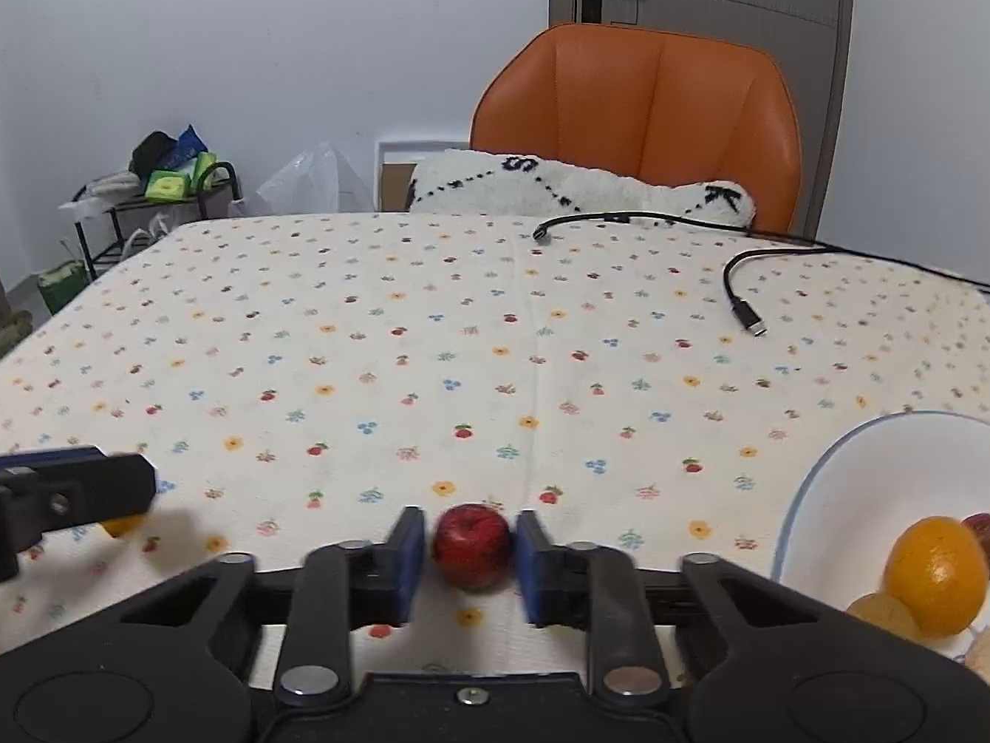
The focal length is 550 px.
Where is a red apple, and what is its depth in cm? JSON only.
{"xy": [471, 545], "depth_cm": 15.0}
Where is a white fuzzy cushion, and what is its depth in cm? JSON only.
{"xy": [574, 185], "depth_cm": 69.1}
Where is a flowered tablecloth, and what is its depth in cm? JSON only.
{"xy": [382, 344], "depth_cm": 26.7}
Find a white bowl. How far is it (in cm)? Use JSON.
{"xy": [818, 486], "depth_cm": 13.6}
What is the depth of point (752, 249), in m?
0.349
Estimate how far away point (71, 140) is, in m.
1.571
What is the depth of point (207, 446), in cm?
20.9
